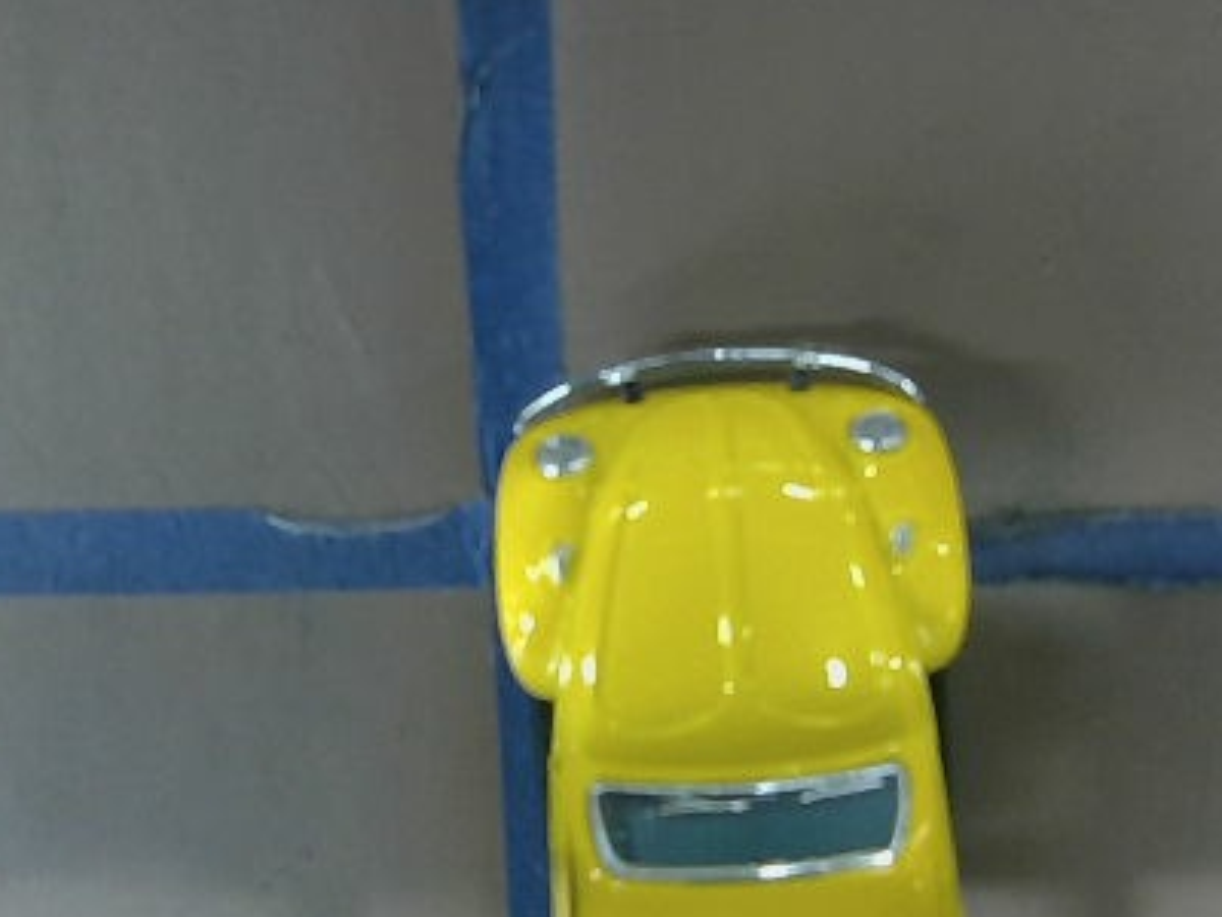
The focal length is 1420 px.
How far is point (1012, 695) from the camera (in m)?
0.166
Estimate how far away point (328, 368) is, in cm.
15.9
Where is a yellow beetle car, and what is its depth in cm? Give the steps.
Location: (737, 551)
Edge pixels: (551, 775), (939, 764)
Size in pixels = √((939 − 551)² + (775 − 764)²) = 388 px
Physical size ≈ 3.7 cm
Distance = focal length × physical size ÷ size in pixels = 1420 × 3.7 ÷ 388 = 13.5 cm
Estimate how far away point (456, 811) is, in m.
0.169
